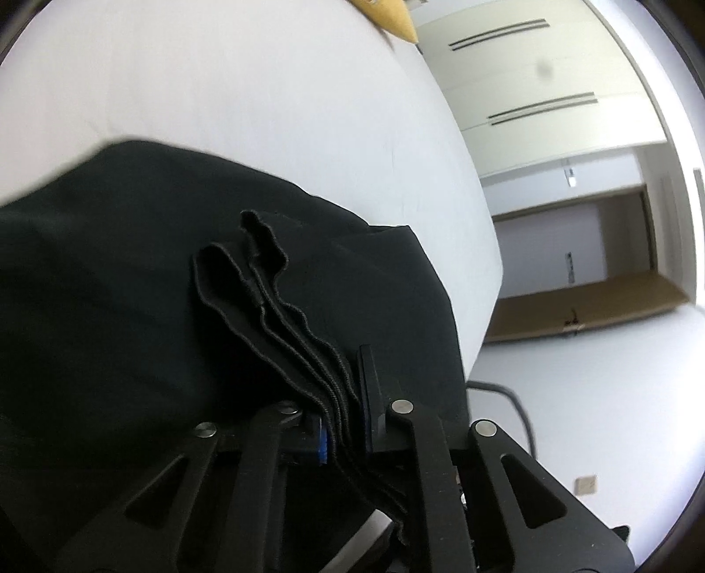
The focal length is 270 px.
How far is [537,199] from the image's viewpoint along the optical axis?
2194 mm

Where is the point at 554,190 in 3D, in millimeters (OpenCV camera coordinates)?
(2146, -983, 2052)

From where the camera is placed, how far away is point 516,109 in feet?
5.792

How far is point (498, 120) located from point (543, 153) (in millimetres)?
537

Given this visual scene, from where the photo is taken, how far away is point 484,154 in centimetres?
213.8

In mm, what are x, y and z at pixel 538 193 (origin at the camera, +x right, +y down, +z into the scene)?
(1986, -955, 2171)

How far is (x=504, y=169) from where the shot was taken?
82.99 inches

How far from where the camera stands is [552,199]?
2104 millimetres

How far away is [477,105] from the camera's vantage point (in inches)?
76.02

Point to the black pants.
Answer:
[131,287]

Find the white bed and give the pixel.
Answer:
[264,110]

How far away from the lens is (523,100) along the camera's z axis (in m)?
1.678

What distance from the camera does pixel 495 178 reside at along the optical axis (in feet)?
7.677
